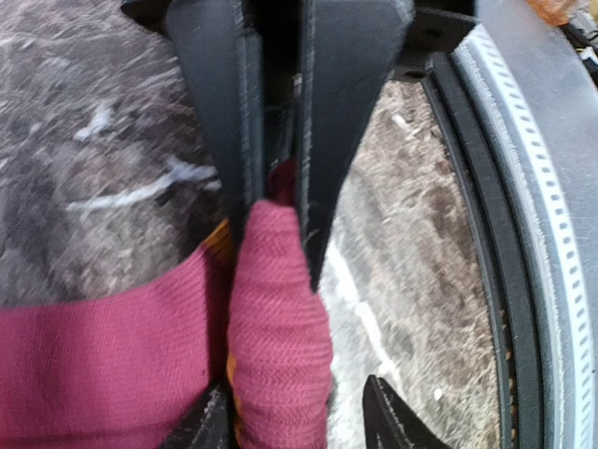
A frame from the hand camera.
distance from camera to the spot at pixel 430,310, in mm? 128 mm
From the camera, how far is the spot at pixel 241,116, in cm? 7 cm
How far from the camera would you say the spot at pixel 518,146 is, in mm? 179 mm
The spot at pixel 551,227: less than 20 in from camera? yes
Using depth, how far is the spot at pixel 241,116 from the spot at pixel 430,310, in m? 0.11 m
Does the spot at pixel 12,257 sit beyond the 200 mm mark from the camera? no
